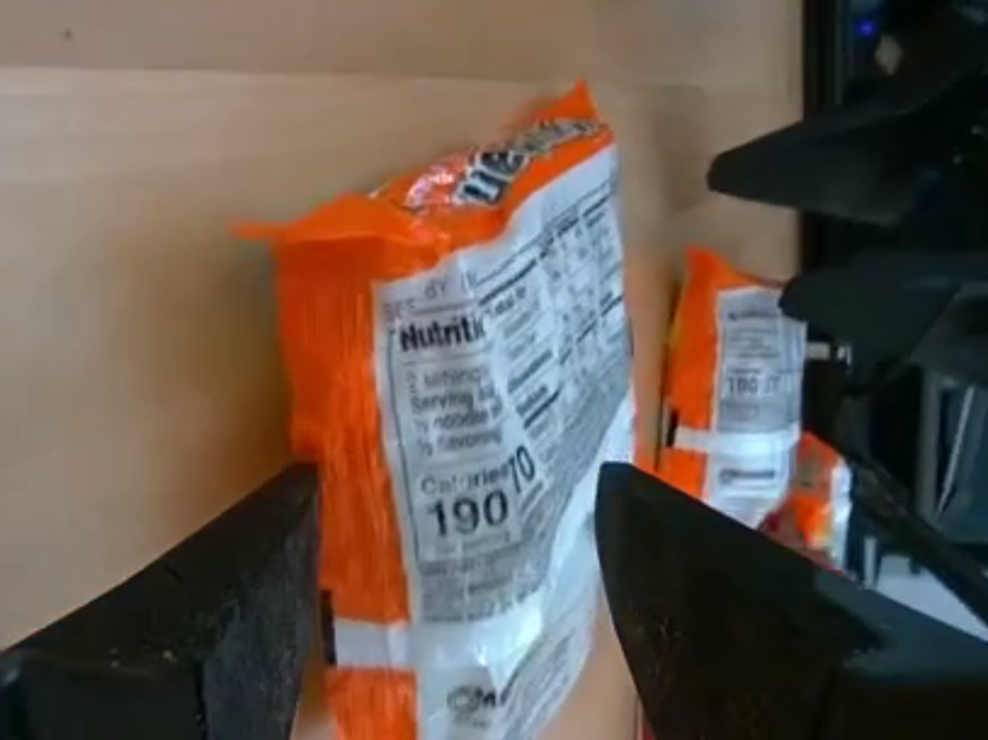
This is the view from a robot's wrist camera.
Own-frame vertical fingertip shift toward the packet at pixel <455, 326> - Up.
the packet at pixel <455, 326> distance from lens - 12 cm.
